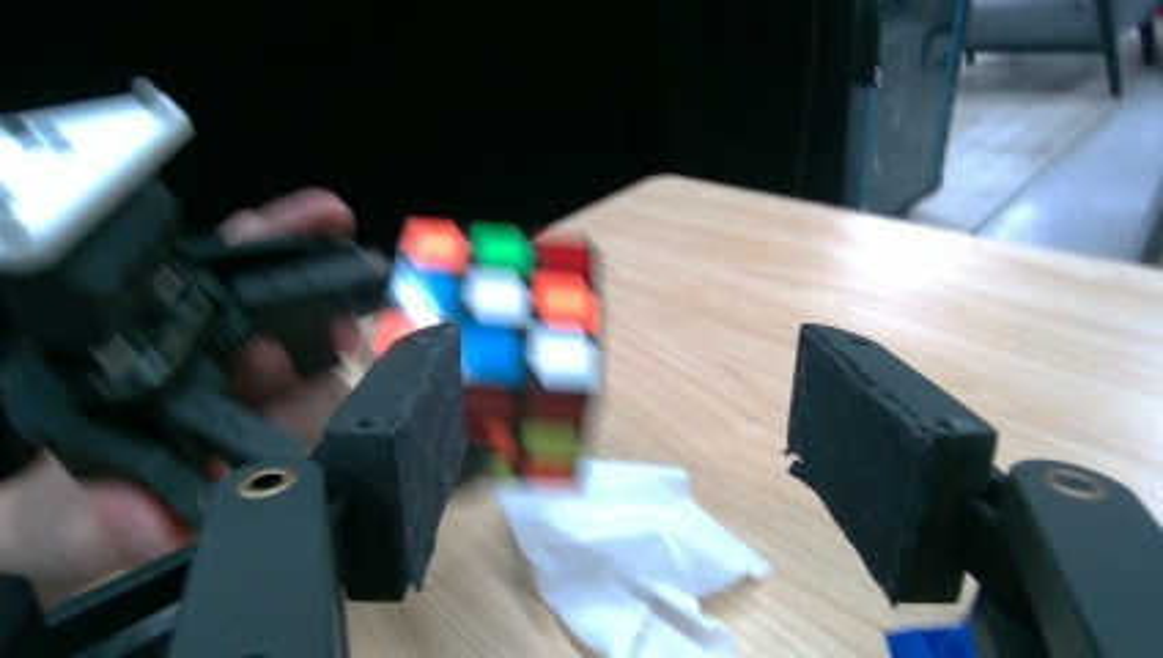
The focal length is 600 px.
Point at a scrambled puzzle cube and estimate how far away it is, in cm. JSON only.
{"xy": [495, 281], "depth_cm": 16.6}
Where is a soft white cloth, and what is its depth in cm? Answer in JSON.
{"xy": [632, 555], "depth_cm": 27.4}
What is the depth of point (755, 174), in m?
1.402
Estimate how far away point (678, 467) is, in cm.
31.4
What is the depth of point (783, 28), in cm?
121.4
